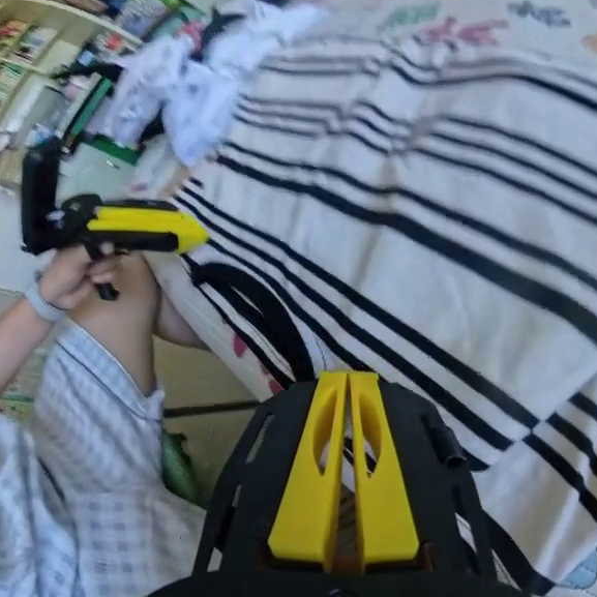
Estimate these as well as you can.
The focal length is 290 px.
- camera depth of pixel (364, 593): 3 cm
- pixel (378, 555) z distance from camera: 4 cm
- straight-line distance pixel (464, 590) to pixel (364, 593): 2 cm
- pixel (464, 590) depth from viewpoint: 3 cm
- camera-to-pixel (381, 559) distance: 4 cm
